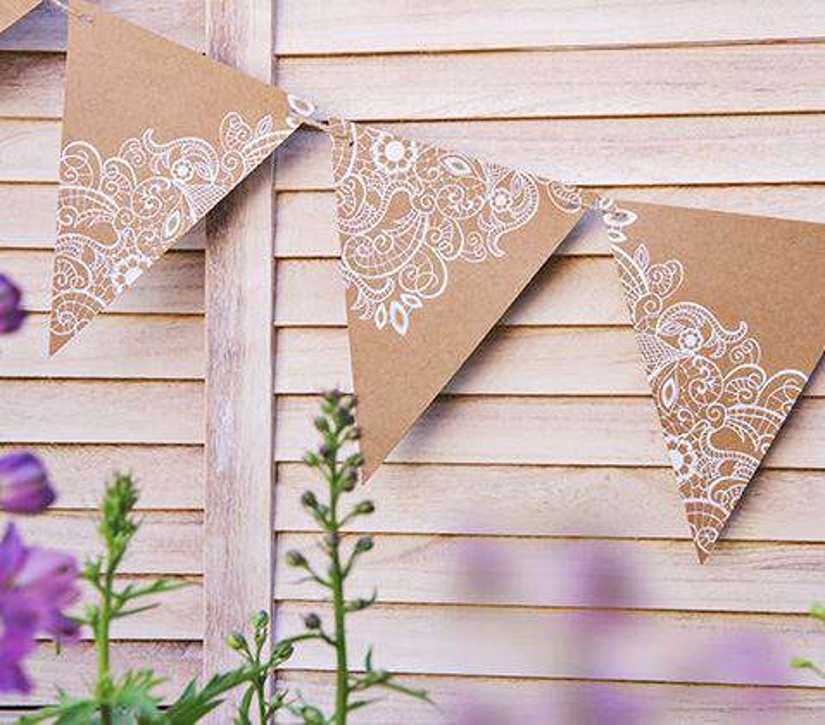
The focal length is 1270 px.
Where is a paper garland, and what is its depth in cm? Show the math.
Position in the image: (432, 264)
Edge pixels: (363, 479), (466, 157)
Apparent size = √((466 - 363)² + (479 - 157)²) = 338 px
Actual size ≈ 20.0 cm
Depth = focal length × actual size / apparent size = 1270 × 20.0 / 338 = 75.1 cm
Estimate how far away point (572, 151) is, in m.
0.787
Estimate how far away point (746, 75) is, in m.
0.777
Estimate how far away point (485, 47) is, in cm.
78.9
